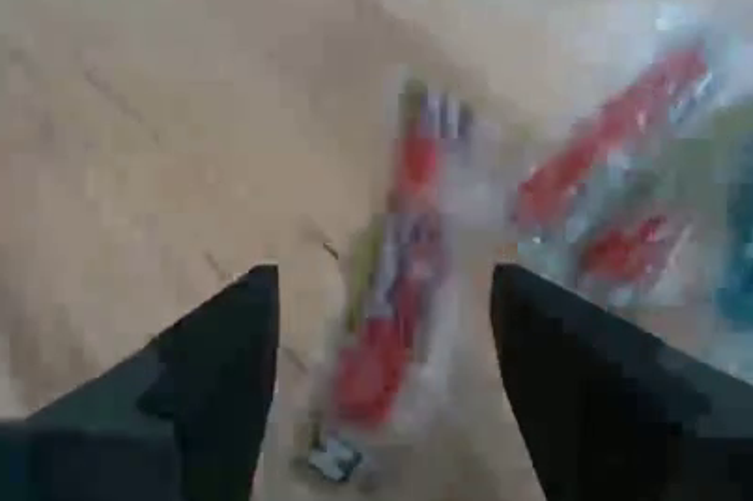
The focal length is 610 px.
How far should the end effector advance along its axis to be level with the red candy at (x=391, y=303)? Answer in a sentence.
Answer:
The along-axis distance from the fingertips to the red candy at (x=391, y=303) works out to 0.8 centimeters.
